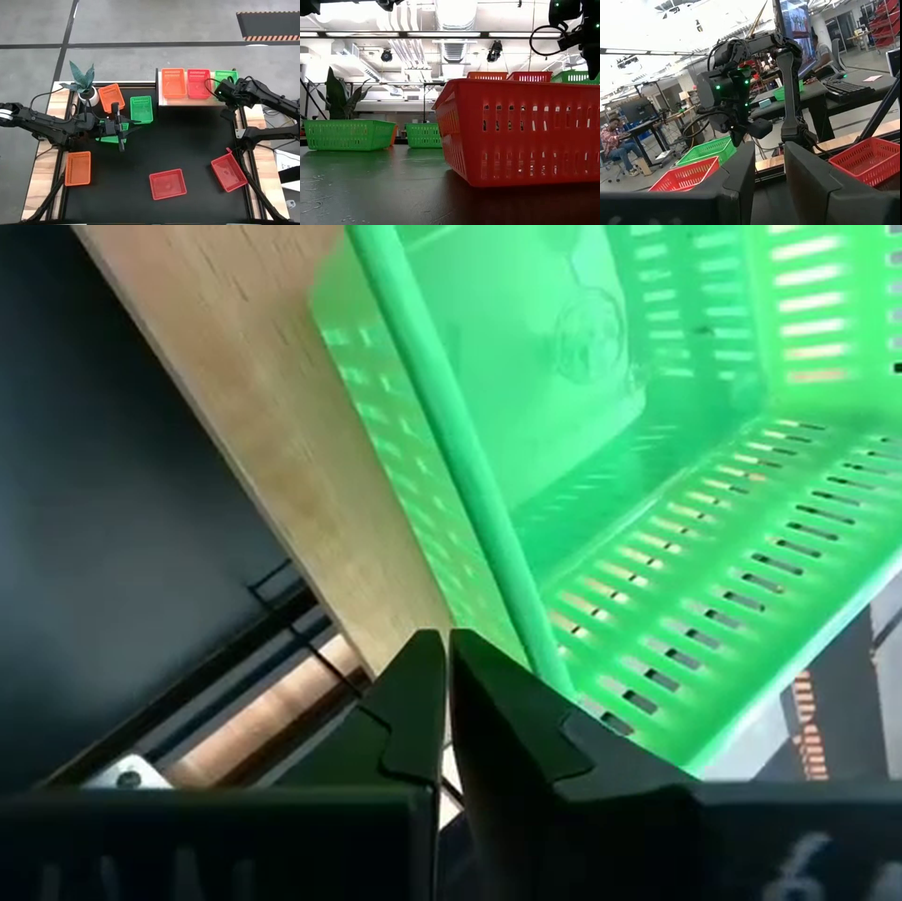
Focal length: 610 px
> please estimate depth for the wooden shelf located at column 254, row 432
Answer in centimeters.
11.3 cm from the camera.
> Which is nearer to the camera, would you say: the spot at column 154, row 593 or the spot at column 222, row 436?
The spot at column 222, row 436 is closer to the camera.
> depth of the spot at column 600, row 478
Answer in centimeters.
Looks like 22.3 cm.
> Could you estimate how far the spot at column 61, row 392 is from the camera? Answer in centimeters.
20.9 cm.
> Quick check: how far is the spot at column 600, row 478 from the wooden shelf located at column 254, row 432? Answer in centimeters.
Estimated: 14.3 cm.
> Depth reading at the spot at column 391, row 586? Answer in centimeters.
Maybe 13.7 cm.
> How long would a straight line from the spot at column 875, row 676 to the spot at column 61, row 392 be? Answer in centimeters.
Just about 304.8 cm.
> Tell me the distance between the spot at column 222, row 436 and the spot at column 296, row 691. Answer in centimeters.
They're about 19.0 cm apart.
